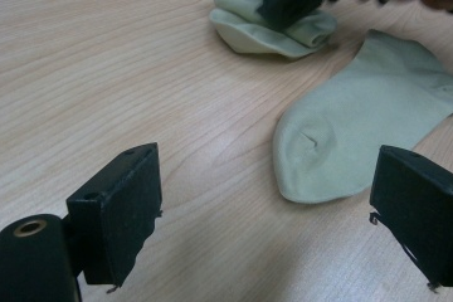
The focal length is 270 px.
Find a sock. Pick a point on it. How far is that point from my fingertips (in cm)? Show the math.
Where the fingertips would meet: at (265, 169), depth ~ 11.4 cm
Sock: at (237, 20), depth ~ 19.9 cm
Forward = object depth - fingertip depth = 19.9 - 11.4 = 8.5 cm
Right of the fingertips ~ -1.3 cm
Down from the fingertips ~ -10.3 cm
Total distance = sqrt(forward**2 + right**2 + down**2) = sqrt(8.5**2 + (-1.3)**2 + (-10.3)**2) = 13.4 cm
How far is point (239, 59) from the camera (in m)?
0.193
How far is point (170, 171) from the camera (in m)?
0.136
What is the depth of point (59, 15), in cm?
18.8
